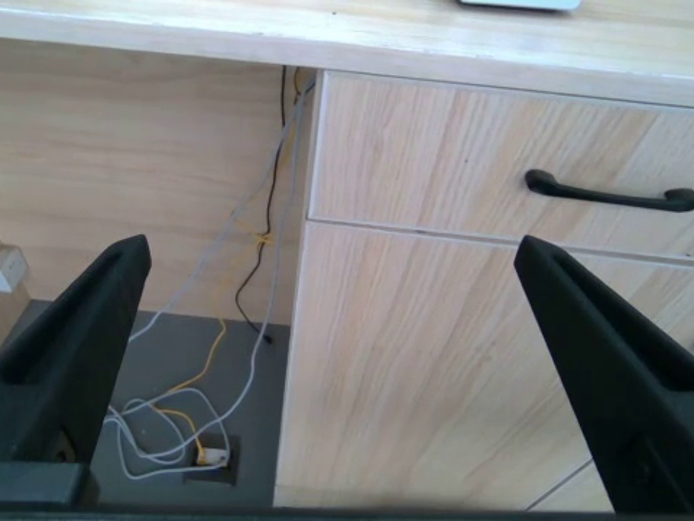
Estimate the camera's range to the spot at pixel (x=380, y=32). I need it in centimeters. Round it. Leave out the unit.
29
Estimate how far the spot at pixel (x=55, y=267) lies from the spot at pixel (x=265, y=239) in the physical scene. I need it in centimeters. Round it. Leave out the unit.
60
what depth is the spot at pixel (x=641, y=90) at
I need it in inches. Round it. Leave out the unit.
12
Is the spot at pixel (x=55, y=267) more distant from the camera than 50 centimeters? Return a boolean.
True
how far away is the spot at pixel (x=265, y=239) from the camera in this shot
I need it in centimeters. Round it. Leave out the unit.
110
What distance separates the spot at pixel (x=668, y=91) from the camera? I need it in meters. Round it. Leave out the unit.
0.30
